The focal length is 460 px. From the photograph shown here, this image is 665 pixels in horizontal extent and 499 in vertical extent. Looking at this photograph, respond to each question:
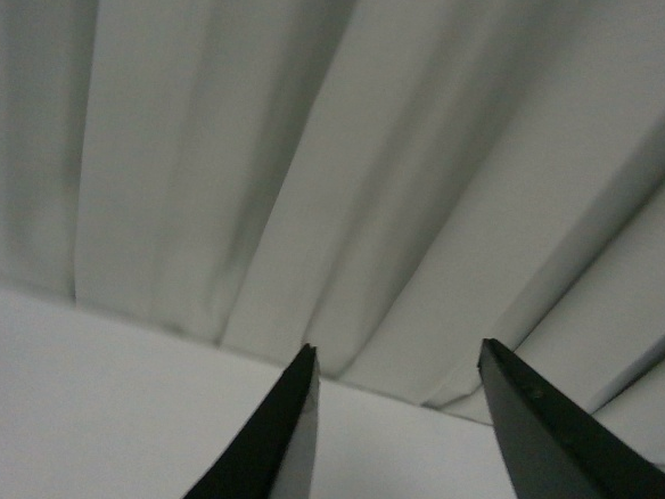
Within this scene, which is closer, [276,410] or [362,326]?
[276,410]

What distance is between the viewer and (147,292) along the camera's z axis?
1.411ft

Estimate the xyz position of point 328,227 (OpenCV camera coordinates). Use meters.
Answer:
(-0.003, -0.016, 0.332)

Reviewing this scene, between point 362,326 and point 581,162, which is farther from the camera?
point 362,326

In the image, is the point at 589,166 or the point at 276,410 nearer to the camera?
the point at 276,410

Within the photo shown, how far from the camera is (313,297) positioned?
1.288 feet

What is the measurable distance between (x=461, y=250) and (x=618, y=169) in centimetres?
11.0

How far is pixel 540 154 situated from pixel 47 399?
383 mm

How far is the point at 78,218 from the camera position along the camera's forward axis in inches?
15.59

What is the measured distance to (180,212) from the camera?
1.190 feet

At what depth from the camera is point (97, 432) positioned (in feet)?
1.092

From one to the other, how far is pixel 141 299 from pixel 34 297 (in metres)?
0.084

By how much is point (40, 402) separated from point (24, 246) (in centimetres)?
15.2

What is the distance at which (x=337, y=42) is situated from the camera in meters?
0.274

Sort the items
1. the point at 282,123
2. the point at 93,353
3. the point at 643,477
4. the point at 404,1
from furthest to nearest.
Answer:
the point at 93,353
the point at 282,123
the point at 404,1
the point at 643,477

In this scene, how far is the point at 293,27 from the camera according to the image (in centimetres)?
26.7

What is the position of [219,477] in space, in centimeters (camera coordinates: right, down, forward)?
(-1.6, 3.3, 6.5)

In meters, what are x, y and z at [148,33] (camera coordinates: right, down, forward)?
(-0.111, -0.130, 0.274)

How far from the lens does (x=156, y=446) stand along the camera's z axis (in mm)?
345

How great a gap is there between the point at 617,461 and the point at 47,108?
0.397 metres

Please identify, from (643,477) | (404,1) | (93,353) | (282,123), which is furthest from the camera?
(93,353)

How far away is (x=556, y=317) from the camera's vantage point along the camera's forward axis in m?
0.366

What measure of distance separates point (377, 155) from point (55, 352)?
29.5cm
